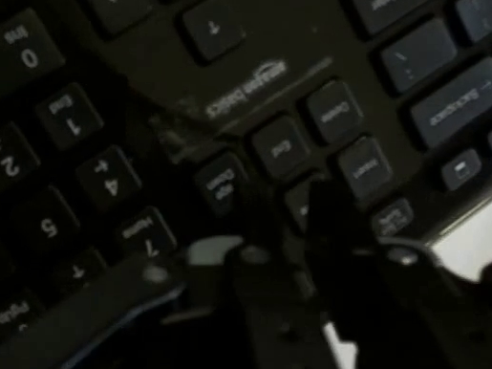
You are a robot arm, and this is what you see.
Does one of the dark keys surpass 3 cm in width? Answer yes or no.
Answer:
no
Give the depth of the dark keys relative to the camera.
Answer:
19.4 cm
